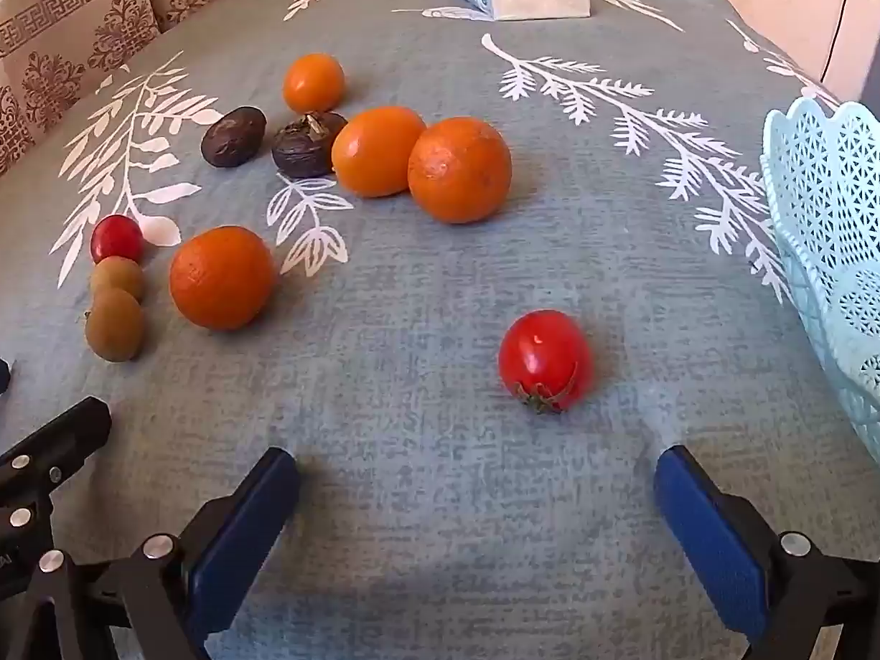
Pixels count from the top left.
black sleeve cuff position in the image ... not in view
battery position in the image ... battery not found
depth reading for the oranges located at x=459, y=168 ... 143 mm
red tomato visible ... yes
